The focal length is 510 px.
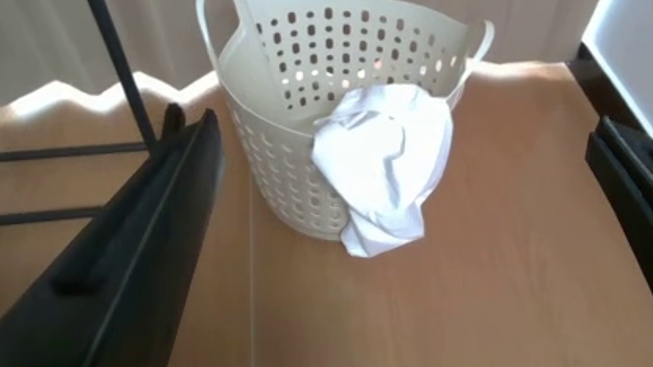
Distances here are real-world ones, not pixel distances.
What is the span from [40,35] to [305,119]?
0.57 m

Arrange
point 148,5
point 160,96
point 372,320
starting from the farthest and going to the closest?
point 160,96
point 148,5
point 372,320

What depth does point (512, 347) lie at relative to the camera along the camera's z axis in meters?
0.84

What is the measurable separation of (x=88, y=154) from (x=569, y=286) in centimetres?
99.1

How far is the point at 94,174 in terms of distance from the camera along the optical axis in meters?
1.08

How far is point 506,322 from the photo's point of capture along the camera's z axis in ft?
2.84

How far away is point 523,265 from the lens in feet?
3.08

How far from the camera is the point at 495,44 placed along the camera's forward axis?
4.082 feet

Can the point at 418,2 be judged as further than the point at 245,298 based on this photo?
Yes

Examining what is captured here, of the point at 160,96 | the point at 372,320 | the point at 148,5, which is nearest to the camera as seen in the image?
the point at 372,320

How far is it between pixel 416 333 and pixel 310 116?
20.53 inches

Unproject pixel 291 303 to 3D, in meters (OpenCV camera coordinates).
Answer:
(-0.058, 0.205, 0.895)

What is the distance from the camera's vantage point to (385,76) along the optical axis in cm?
104.7

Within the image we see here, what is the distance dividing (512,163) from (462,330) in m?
0.42

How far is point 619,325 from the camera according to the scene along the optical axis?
33.85 inches

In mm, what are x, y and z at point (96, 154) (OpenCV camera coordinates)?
(-477, -62, 1105)

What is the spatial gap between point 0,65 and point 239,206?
1.997 ft

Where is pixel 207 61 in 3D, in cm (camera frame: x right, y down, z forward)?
(-28.0, -29.2, 123.3)

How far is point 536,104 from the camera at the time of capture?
4.080ft

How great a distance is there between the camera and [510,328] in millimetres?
857

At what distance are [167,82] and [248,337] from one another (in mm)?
653

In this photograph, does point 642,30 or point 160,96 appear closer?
point 642,30
